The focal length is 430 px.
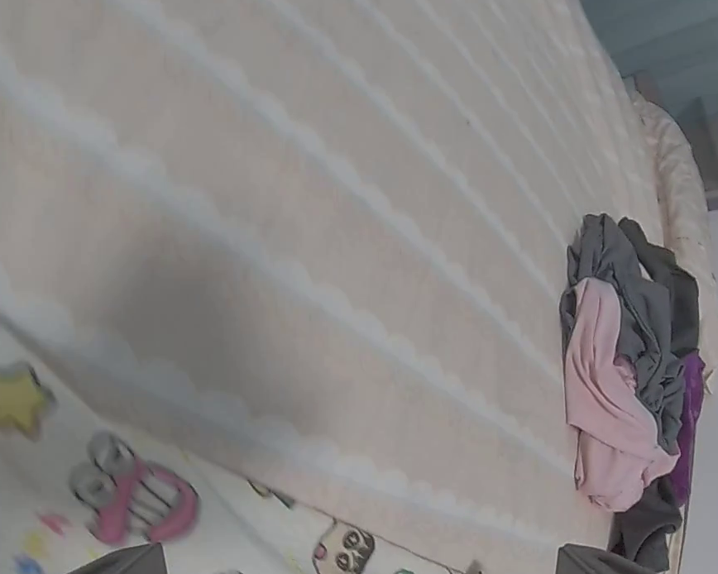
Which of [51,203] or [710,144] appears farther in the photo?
[710,144]

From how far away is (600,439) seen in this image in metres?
0.413

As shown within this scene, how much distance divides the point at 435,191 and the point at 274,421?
0.206m

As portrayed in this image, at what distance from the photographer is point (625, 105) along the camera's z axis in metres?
0.904

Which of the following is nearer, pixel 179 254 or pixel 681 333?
pixel 179 254

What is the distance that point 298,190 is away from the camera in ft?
0.771

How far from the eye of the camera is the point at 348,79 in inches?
11.00

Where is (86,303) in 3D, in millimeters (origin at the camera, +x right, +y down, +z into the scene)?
(-108, 4, 154)

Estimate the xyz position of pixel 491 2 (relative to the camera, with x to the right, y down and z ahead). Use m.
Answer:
(0.164, -0.362, 0.483)

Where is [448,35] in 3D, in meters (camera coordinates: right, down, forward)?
(0.085, -0.244, 0.386)

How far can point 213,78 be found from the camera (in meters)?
0.212

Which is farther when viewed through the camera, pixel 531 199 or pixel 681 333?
pixel 681 333

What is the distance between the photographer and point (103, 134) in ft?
0.557

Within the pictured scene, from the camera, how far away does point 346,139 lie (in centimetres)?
26.7

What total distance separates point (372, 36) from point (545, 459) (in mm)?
398

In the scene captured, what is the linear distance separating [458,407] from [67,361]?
24.4 centimetres

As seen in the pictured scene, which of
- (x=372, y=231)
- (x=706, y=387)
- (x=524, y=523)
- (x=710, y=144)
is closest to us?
(x=372, y=231)

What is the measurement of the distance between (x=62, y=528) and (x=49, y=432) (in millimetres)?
37

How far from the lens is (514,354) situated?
356 mm

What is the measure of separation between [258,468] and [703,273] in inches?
39.06

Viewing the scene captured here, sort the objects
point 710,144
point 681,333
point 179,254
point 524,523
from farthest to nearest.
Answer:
point 710,144
point 681,333
point 524,523
point 179,254

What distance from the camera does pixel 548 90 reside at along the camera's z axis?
546 mm

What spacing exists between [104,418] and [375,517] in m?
0.159
